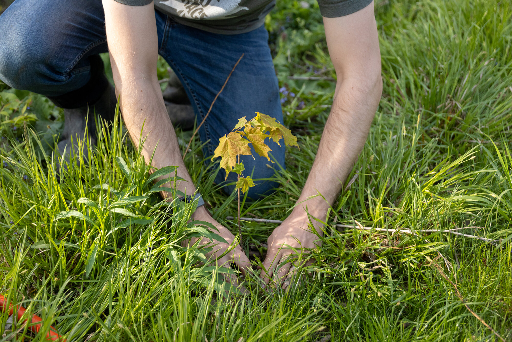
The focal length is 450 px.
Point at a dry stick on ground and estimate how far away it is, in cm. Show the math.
Pixel: (371, 228)
Edge pixels: (225, 218), (500, 241)
Apparent size = sqrt((500 - 225)^2 + (241 - 218)^2) = 276 px
True size: about 52.0 cm
Depth = focal length * true size / apparent size = 450 * 52.0 / 276 = 84.8 cm
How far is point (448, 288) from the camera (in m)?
0.772
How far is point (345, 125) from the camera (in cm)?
92.0
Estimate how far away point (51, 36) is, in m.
0.945
